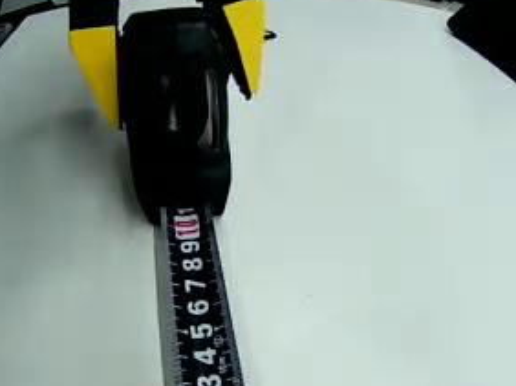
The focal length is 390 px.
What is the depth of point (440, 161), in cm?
21.8
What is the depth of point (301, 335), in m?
0.15
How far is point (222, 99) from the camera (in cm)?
15.1
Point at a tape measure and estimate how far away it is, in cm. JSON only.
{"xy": [209, 383], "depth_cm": 12.7}
